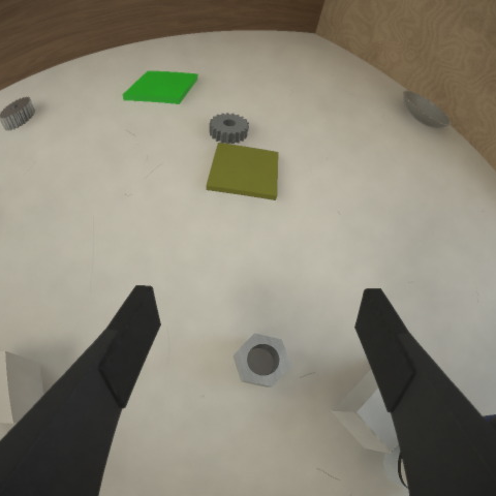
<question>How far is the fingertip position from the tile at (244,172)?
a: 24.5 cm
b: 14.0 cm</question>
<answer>b</answer>
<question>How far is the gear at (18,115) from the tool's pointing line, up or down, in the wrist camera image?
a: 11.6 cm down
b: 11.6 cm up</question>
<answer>b</answer>
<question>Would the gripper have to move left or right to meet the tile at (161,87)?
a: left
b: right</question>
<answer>a</answer>
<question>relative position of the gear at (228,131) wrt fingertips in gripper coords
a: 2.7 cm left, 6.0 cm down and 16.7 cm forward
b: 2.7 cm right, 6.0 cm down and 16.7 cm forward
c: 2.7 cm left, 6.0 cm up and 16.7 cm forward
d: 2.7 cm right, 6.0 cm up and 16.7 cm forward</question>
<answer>c</answer>
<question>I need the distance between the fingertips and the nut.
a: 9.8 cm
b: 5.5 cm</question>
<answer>b</answer>
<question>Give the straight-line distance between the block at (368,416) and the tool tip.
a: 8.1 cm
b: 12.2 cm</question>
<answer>a</answer>
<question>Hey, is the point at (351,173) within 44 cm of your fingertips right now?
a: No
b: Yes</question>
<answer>b</answer>
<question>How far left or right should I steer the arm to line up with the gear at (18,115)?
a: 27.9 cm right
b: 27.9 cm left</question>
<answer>b</answer>
